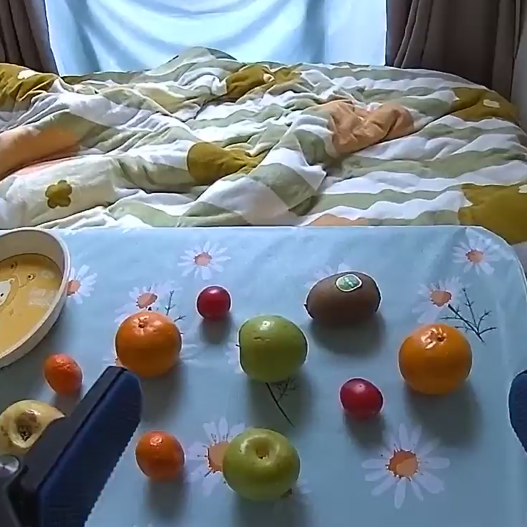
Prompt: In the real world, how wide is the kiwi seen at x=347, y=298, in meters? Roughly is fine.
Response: About 0.05 meters across.

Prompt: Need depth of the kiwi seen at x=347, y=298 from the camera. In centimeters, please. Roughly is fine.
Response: 37 centimeters.

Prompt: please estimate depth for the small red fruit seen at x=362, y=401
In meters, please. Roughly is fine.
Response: It's about 0.31 meters away.

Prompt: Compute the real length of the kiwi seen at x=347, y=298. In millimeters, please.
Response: About 65 millimeters, I think.

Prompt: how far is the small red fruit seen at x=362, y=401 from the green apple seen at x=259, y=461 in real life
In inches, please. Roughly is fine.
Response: I'd say 4 inches.

